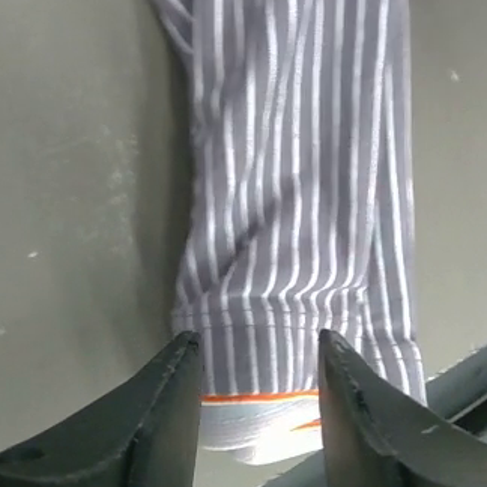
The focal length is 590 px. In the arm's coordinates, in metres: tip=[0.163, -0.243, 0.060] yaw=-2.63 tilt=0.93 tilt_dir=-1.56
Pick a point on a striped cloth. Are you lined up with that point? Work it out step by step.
Striped cloth: at (281, 2)
Spot straight below the gripper: (216, 331)
Error right in the image ≈ 0.024 m
Error up in the image ≈ 0.096 m
Image right, in the arm's axes = (cos(yaw), sin(yaw)) = (cos(-2.63), sin(-2.63)) = (-0.872, -0.490)
Image up, in the arm's axes = (-sin(yaw), cos(yaw)) = (0.490, -0.872)
Move = error right × image right + error up × image up = 0.024 × (-0.872, -0.490) + 0.096 × (0.490, -0.872) = (0.026, -0.095) m
New position = tip + move = (0.163, -0.243) + (0.026, -0.095) = (0.189, -0.338) m
Distance to move = √(0.026² + (-0.095)²) = 0.098 m
Lined up (within 0.02 m)? 0.098 ≥ 0.02, so no
